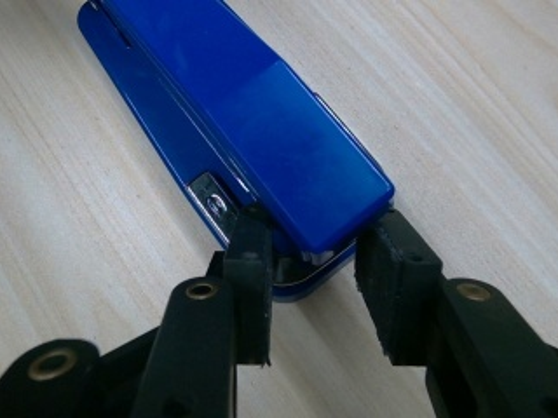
Q: Of point (142, 180) and point (419, 244), which sits deeper in the scene? Answer in a sentence.
A: Point (142, 180) lies farther out.
Q: Checking: how far is the stapler at (264, 131) from my camera right now? Answer in a sentence.
A: It's roughly 8.2 cm from the lens.
Q: I'd like the distance from the camera to point (251, 356). Answer in a sentence.
A: The depth is 7.7 cm.
Q: how far away is point (555, 183) from the camera in this shot
Tell me briefly.
A: Around 13.3 cm.
